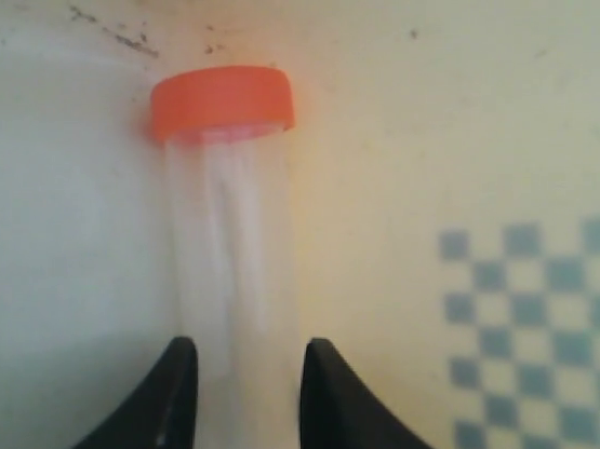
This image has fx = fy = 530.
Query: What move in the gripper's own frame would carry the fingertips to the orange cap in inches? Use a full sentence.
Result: From the current fingertip position, the orange cap is reached by moving 0.3 in left, 2.4 in up and 0.6 in forward.
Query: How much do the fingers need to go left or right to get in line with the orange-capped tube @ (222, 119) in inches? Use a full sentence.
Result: Laterally, the orange-capped tube @ (222, 119) lies away from the gripper tips by 0.3 in left.
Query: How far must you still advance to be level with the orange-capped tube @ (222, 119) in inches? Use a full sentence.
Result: The along-axis distance from the fingertips to the orange-capped tube @ (222, 119) works out to 0.6 in.
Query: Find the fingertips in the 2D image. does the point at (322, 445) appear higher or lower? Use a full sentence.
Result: In the 2D image, the point at (322, 445) appears lower than the fingertips.
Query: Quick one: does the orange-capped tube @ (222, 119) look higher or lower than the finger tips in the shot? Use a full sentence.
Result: In the shot, the orange-capped tube @ (222, 119) appears higher than the finger tips.
